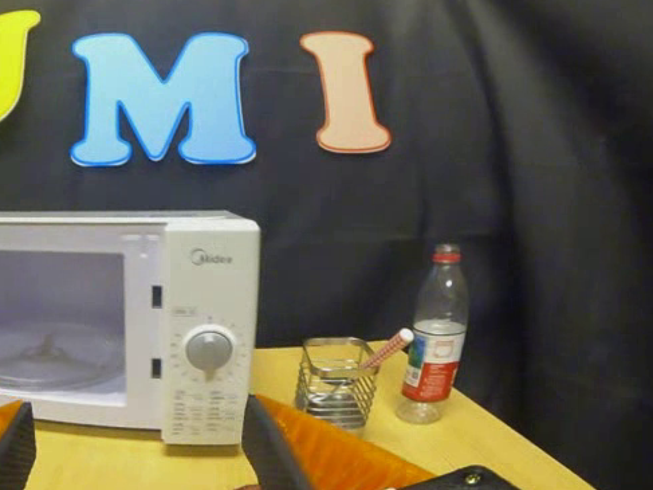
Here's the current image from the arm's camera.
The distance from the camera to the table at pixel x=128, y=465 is 30.4 centimetres.
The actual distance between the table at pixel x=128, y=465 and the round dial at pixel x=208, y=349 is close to 13.9 centimetres.
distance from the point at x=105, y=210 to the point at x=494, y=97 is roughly 83.3 centimetres
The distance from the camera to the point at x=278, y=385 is 52.4 centimetres.
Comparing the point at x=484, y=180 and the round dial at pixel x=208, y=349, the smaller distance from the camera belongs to the round dial at pixel x=208, y=349.
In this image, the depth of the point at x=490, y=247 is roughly 88.4 centimetres.
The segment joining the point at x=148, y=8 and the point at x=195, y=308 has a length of 76.0 centimetres.
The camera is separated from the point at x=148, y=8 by 72.2 centimetres.
